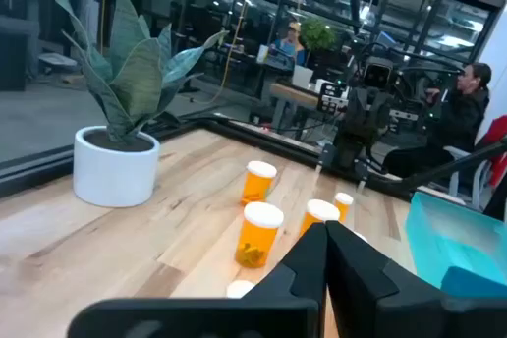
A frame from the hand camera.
### If my eyes are on the white cap at (x=261, y=212) and I'm where the camera is, should I glance right or left to spot the potted plant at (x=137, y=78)?
left

### Suppose a fan blew on the potted plant from the side that faces away from the centre of the picture. Which way would it get pushed, right or left?
right

### Judging by the camera image, is 'the gripper is not to the left of the white cap at (x=261, y=212)' false or true?
true

